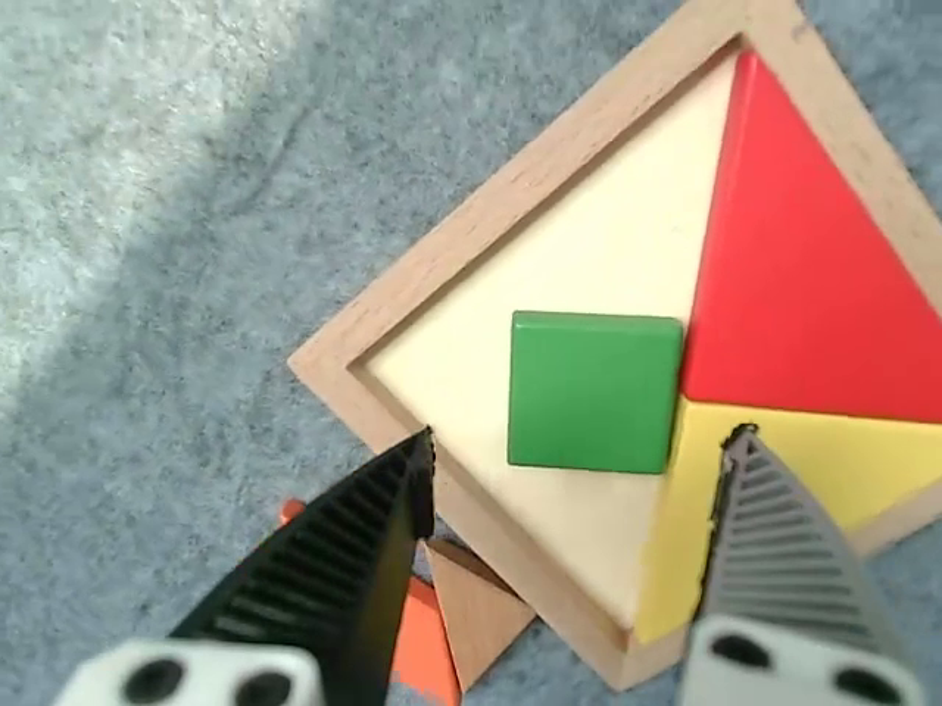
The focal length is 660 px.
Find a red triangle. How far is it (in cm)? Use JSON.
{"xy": [802, 281], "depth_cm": 13.2}
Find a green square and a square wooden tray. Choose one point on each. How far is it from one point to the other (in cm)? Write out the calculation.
Green square: pixel (592, 390), depth ≈ 14.3 cm
Square wooden tray: pixel (517, 178), depth ≈ 13.0 cm
Gap across the image ≈ 4.6 cm
Depth gap = 14.3 - 13.0 = 1.3 cm
Straight-line distance = √(gap across the image² + depth gap²) = √(4.6² + 1.3²) = 4.8 cm
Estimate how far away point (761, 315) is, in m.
0.135
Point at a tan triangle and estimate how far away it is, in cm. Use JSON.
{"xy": [480, 619], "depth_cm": 16.9}
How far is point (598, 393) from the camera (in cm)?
14.3
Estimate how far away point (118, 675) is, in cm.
7.0
